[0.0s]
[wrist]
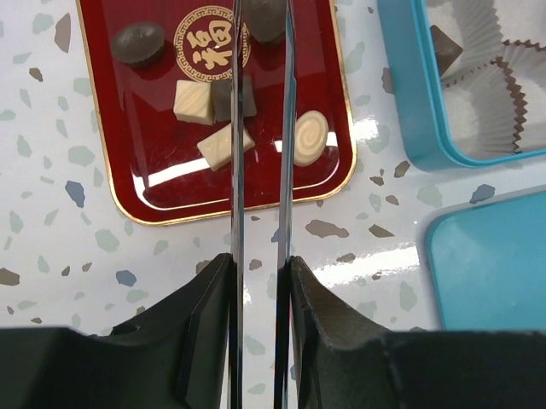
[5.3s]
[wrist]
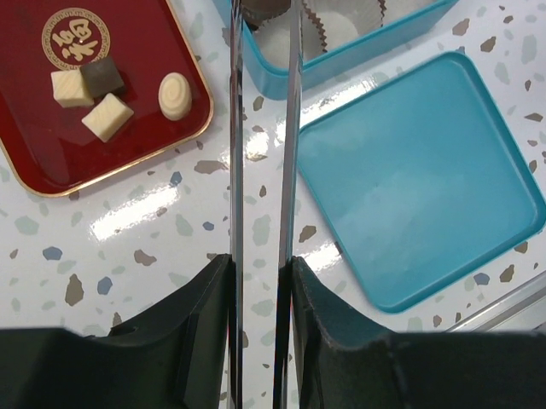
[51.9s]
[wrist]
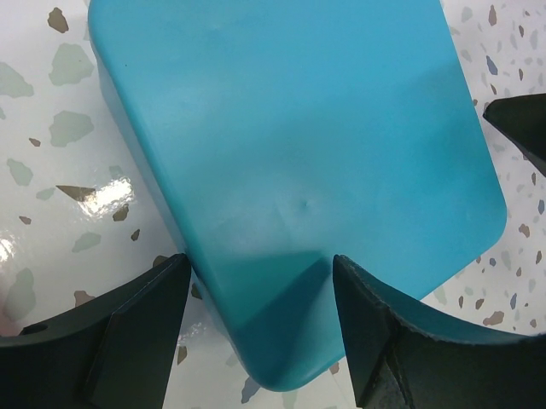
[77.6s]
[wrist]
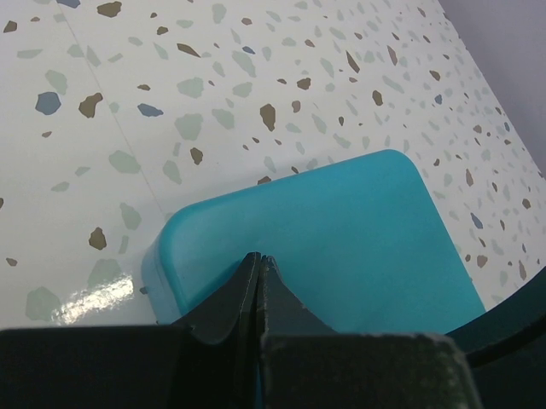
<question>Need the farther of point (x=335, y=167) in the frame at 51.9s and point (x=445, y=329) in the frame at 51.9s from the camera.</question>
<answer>point (x=335, y=167) in the frame at 51.9s</answer>
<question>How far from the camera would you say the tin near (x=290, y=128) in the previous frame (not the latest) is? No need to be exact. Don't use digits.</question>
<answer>fourteen centimetres</answer>
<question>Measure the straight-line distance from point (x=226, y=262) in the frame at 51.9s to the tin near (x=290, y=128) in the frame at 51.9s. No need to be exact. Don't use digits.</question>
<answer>six centimetres</answer>
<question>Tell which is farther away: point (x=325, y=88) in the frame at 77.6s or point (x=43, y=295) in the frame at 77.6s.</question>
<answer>point (x=325, y=88) in the frame at 77.6s</answer>
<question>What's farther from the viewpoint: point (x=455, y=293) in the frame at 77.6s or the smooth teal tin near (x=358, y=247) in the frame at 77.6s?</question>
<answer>point (x=455, y=293) in the frame at 77.6s</answer>
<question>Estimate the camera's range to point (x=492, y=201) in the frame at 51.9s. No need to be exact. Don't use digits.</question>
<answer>twenty centimetres</answer>
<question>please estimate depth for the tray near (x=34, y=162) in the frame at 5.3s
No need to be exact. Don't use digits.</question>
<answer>twenty-seven centimetres</answer>
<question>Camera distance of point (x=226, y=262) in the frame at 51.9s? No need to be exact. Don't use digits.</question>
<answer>thirteen centimetres</answer>
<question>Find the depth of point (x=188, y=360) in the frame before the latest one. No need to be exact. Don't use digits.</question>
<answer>nineteen centimetres</answer>
